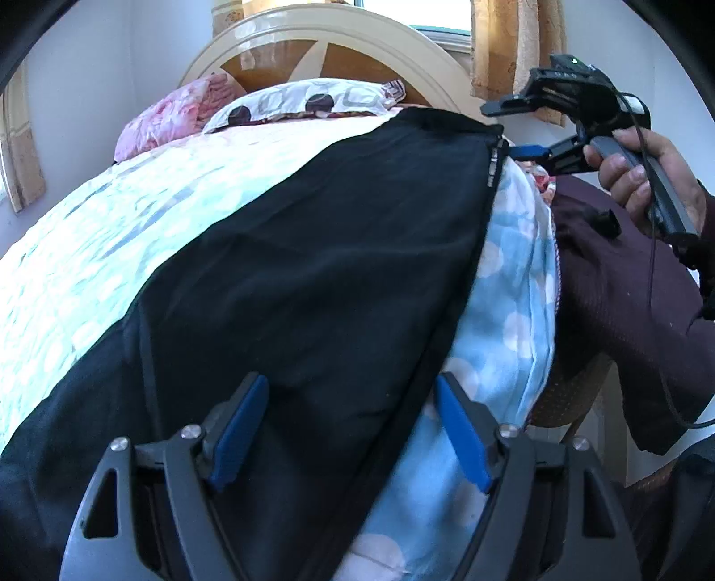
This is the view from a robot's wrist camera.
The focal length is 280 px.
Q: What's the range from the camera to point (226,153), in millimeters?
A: 472
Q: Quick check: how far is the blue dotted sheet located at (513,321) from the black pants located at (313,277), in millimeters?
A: 119
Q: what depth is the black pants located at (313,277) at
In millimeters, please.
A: 144
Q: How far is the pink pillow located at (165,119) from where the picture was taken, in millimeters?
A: 736
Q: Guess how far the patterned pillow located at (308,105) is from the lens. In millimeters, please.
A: 619
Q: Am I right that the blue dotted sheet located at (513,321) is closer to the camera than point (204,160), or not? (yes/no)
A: yes
